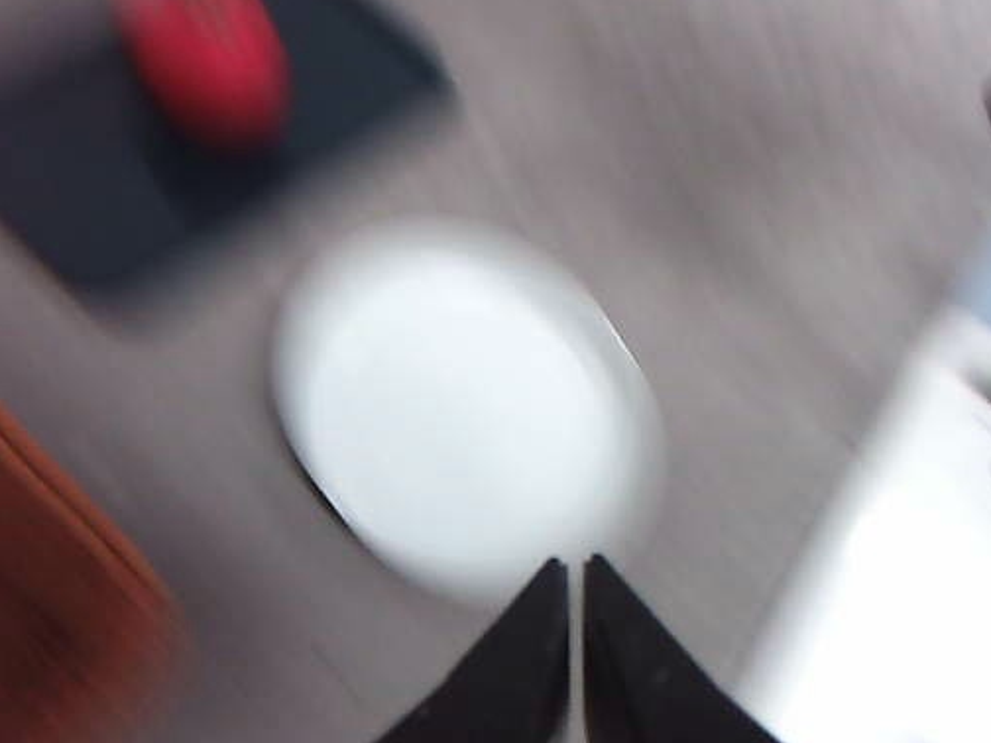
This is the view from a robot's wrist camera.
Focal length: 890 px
> Can you estimate how wide the plate actually is (m)?
0.184
